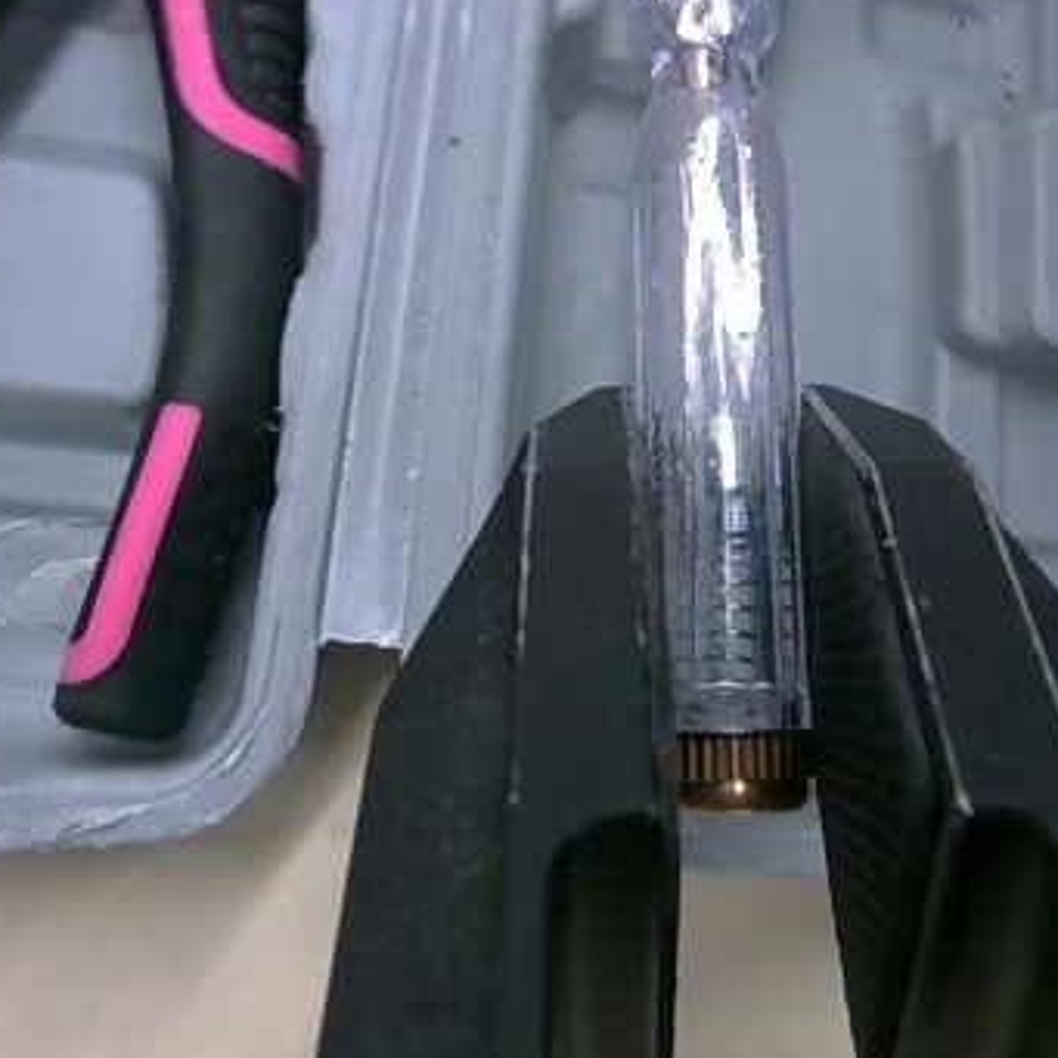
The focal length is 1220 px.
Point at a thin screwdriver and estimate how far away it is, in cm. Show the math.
Pixel: (718, 355)
Opposite edges: (636, 250), (785, 246)
Size in the image = √((785 − 636)² + (250 − 246)²) = 149 px
Physical size ≈ 1.3 cm
Distance from the camera = focal length × physical size ÷ size in the image = 1220 × 1.3 ÷ 149 = 10.6 cm
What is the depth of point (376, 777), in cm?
6.0
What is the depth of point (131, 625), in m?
0.105
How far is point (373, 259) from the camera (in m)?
0.112
